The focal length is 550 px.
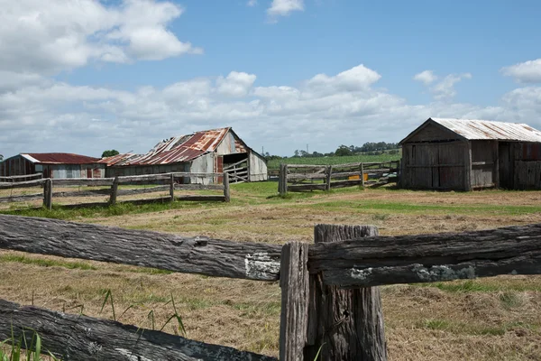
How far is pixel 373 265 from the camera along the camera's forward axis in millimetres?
3506

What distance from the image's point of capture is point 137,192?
21484 mm

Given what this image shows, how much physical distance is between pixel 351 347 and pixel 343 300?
1.09 feet

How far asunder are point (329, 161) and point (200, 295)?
70.5m

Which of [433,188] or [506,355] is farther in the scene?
[433,188]

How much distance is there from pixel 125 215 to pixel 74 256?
14.9 meters

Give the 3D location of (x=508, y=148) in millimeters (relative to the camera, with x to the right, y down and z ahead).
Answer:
(12669, -1707, 29078)

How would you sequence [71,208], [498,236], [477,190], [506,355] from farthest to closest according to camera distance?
[477,190], [71,208], [506,355], [498,236]

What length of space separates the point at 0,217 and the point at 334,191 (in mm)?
23728

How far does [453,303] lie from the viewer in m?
6.68

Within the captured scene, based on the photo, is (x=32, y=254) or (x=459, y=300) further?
(x=32, y=254)

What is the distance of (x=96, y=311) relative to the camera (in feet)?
21.8

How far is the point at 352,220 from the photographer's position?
14961mm

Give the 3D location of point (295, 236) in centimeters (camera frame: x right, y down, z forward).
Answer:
(53, 120, 1165)

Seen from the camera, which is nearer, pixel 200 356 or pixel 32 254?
pixel 200 356

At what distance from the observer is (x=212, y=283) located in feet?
26.7

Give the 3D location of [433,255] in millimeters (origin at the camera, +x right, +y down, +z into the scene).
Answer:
(1001, 463, 3354)

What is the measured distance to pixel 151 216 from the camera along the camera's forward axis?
1841cm

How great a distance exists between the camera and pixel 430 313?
20.8 feet

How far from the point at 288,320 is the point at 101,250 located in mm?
1752

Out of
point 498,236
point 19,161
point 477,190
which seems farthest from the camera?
point 19,161

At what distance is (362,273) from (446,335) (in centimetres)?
251

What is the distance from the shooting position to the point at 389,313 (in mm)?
6379
